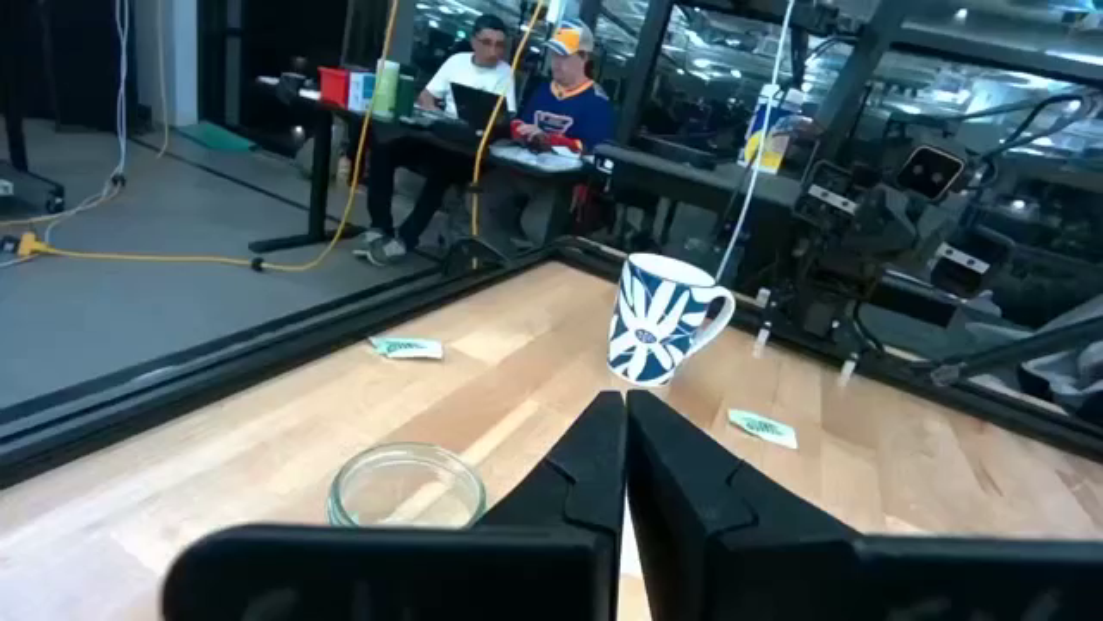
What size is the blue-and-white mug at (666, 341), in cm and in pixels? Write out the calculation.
Actual size ~ 11.6 cm
Edges: (657, 385), (684, 262)
Size in the image = sqrt((684 - 657)**2 + (385 - 262)**2) = 126 px
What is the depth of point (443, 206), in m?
3.04
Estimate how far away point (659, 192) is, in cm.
118.4
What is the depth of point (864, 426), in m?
0.56
